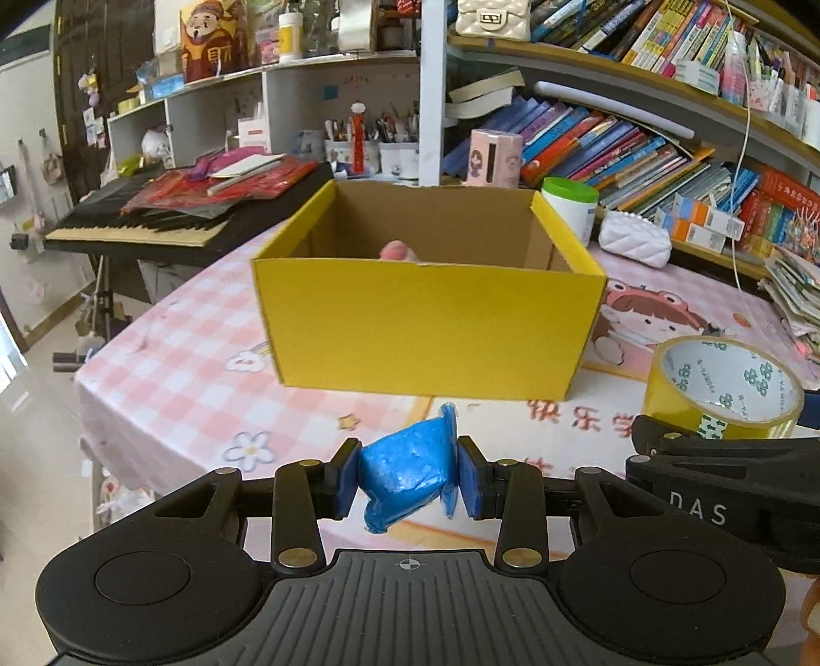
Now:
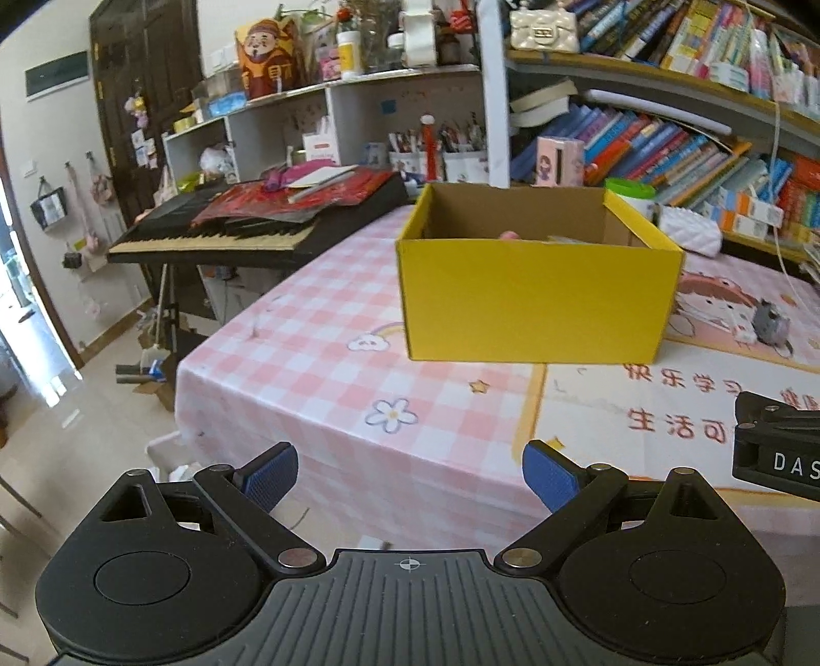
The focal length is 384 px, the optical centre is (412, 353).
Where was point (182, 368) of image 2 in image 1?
[77, 379]
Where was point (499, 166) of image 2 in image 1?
[429, 159]
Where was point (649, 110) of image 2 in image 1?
[603, 107]
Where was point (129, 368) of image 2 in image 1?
[66, 356]
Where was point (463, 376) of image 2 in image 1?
[333, 408]
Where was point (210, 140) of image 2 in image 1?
[153, 121]
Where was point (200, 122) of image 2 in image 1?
[143, 103]
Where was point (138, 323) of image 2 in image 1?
[81, 306]
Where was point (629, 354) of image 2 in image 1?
[535, 388]
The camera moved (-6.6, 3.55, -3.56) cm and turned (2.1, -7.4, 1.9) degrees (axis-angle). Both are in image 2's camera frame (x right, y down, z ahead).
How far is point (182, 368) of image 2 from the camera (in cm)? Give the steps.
Match in image 1: (77, 379)
Lens distortion: too large to triangulate
Depth by eye ≈ 38.2 cm
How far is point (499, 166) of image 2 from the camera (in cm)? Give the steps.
Match in image 1: (429, 159)
Lens distortion: too large to triangulate
Depth by eye ≈ 66.3 cm
